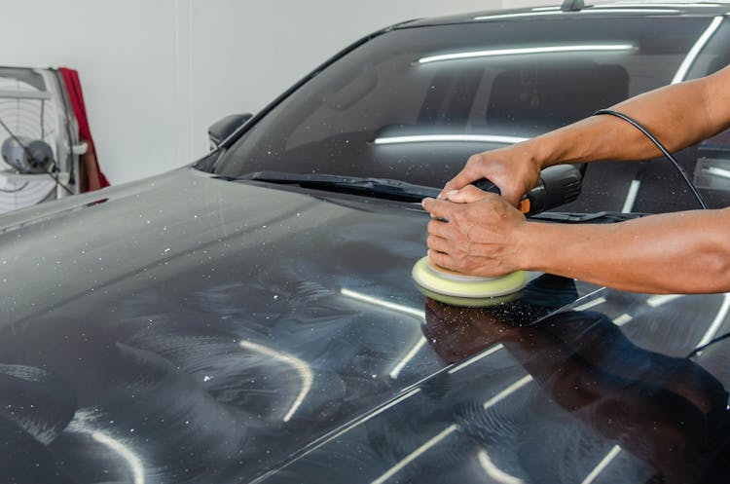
Does a 0.09 m opening suffice to grasp the orbital polisher at (x=510, y=283) across its width? (Y/N)
N.
